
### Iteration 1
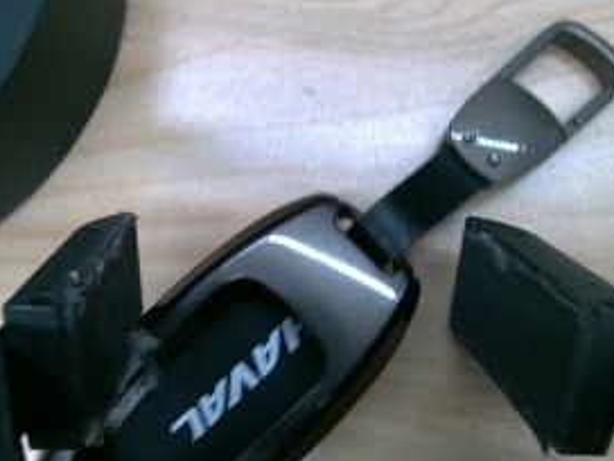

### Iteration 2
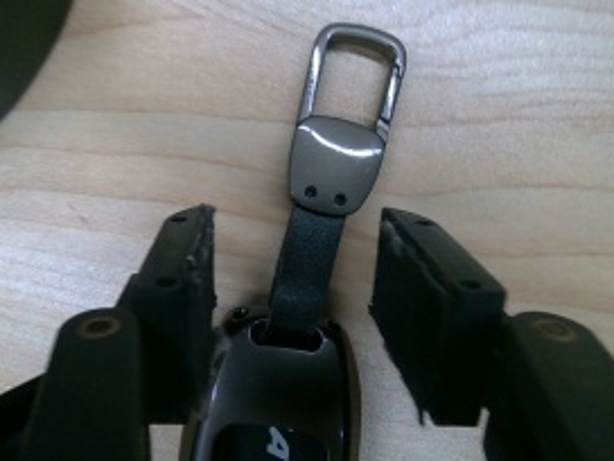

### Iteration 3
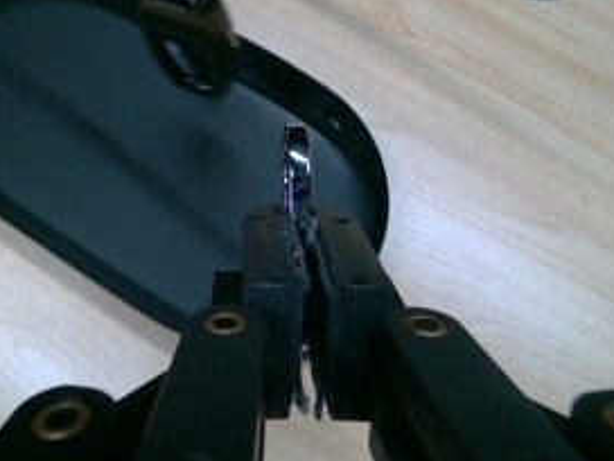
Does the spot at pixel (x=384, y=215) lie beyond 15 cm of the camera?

Yes

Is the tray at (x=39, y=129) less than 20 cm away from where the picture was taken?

No

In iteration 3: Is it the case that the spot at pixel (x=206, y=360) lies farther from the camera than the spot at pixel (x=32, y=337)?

No

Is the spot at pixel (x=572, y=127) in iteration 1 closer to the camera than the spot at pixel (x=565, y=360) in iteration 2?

No

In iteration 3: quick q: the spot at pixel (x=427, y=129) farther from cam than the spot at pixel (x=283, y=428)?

Yes

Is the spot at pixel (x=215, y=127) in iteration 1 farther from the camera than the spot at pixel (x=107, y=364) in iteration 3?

No

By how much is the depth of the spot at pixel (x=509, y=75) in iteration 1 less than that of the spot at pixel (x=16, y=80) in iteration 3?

16.8 cm

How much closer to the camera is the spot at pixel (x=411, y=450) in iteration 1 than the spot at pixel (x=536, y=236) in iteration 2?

2.0 cm

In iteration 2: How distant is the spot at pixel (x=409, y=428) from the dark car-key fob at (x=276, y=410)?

5.5 cm

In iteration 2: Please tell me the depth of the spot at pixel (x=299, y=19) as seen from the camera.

11.5 cm

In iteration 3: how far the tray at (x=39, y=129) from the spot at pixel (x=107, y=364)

14.4 cm

